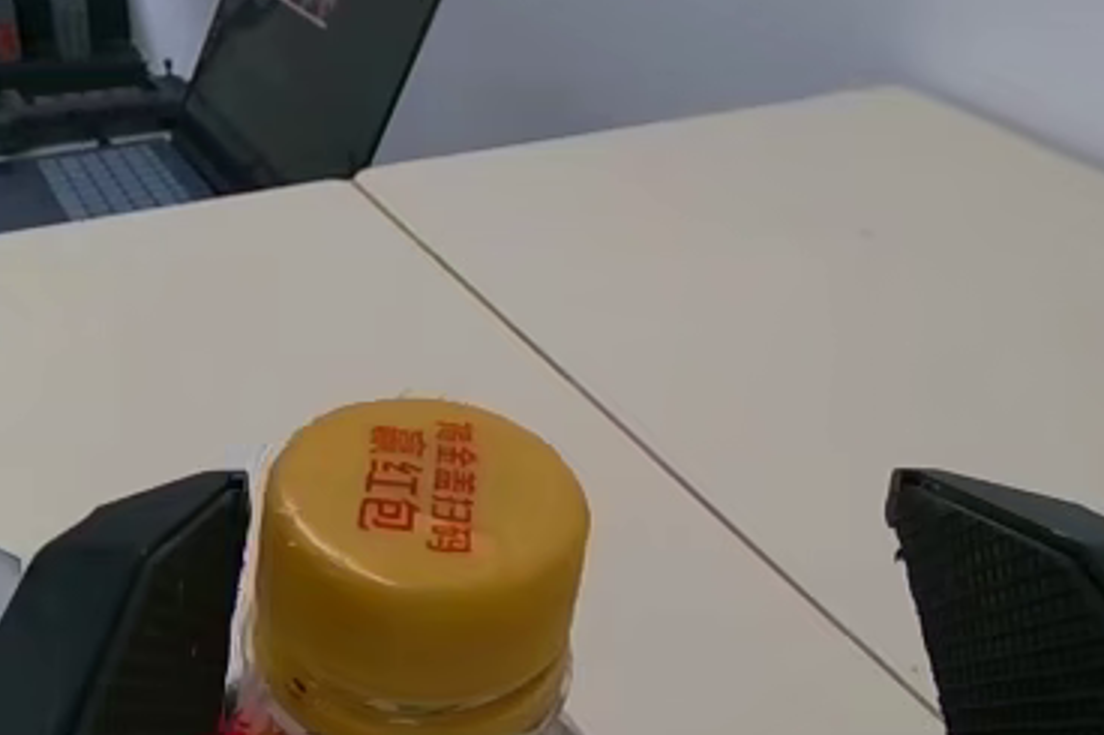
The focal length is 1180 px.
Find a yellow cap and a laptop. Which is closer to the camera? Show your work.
Yellow cap: pixel (421, 544), depth ≈ 8.9 cm
Laptop: pixel (322, 22), depth ≈ 90.0 cm
Depths: 8.9 < 90.0
Closer to the camera: yellow cap
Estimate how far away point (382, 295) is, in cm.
52.5
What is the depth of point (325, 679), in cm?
9.1
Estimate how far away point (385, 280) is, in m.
0.537
